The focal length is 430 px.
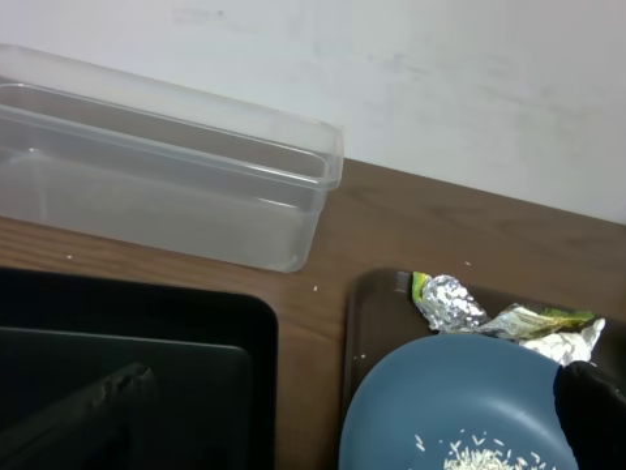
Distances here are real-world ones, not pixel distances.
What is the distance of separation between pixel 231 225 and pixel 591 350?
33.8 centimetres

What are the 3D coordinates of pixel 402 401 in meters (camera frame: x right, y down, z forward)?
(0.058, 0.108, 0.270)

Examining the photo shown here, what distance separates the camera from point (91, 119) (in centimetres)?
43.0

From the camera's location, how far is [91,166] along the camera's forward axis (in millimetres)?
322

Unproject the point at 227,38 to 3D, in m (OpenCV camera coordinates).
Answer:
(-0.105, -0.246, 0.542)

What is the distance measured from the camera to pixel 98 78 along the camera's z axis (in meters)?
0.41

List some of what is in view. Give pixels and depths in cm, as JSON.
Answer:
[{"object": "dark-blue bowl", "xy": [457, 405], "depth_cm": 28.0}, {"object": "black tray", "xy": [91, 325], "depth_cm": 28.2}, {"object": "back wall", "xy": [522, 106], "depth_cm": 55.4}]

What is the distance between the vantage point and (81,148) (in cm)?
31.3

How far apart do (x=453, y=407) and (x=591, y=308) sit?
9.82 inches

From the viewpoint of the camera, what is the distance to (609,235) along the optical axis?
587 millimetres

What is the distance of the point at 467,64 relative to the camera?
53.3cm

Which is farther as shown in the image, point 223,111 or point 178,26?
point 178,26

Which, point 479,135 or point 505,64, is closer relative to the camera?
point 505,64

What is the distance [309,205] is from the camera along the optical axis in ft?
1.08

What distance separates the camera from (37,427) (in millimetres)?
72

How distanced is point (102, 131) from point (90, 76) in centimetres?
14.4

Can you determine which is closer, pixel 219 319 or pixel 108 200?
pixel 219 319

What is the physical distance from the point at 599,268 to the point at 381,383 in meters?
0.40
